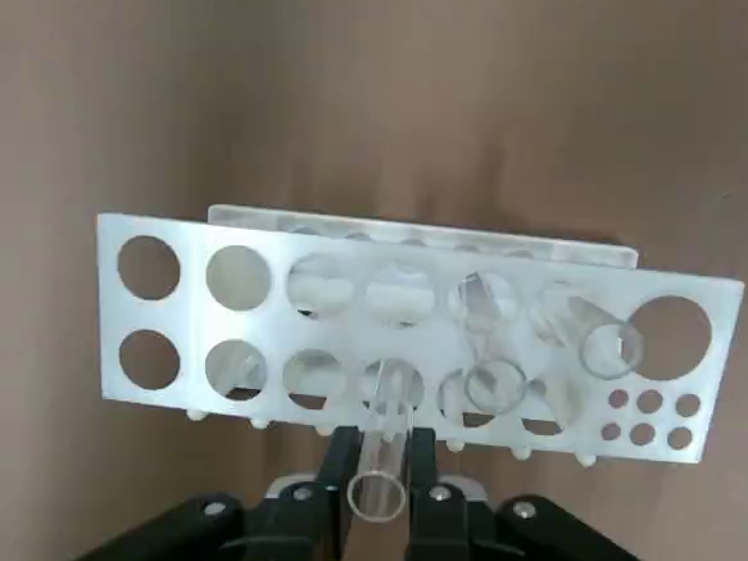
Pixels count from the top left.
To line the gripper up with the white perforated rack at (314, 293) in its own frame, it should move 2.7 centimeters to the left and 4.7 centimeters up.
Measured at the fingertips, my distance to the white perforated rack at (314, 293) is 6.1 centimeters.
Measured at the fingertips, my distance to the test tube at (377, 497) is 2.6 centimeters.
